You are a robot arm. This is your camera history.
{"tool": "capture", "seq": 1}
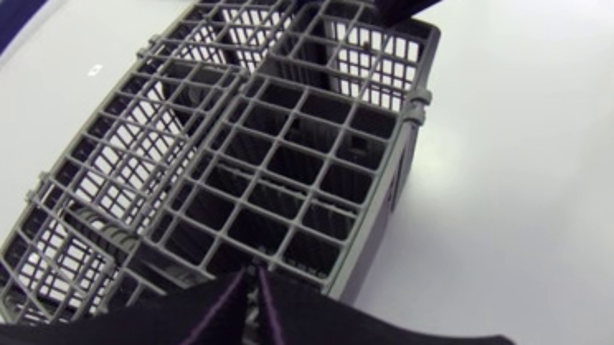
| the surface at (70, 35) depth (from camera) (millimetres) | 451 |
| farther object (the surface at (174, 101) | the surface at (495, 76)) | surface at (495, 76) |
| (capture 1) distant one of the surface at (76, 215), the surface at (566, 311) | surface at (566, 311) |
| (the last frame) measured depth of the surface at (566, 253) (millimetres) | 219 |
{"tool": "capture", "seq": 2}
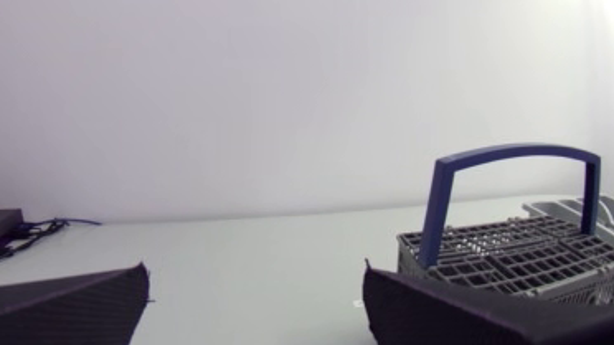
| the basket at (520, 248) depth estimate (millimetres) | 312 |
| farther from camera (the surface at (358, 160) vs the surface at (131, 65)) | surface at (358, 160) |
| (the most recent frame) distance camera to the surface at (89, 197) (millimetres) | 743 |
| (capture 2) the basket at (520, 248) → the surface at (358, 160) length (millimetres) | 534 |
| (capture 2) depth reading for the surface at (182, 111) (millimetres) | 744 |
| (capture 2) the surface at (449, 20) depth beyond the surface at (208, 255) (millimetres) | 189 |
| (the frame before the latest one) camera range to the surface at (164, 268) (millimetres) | 130 |
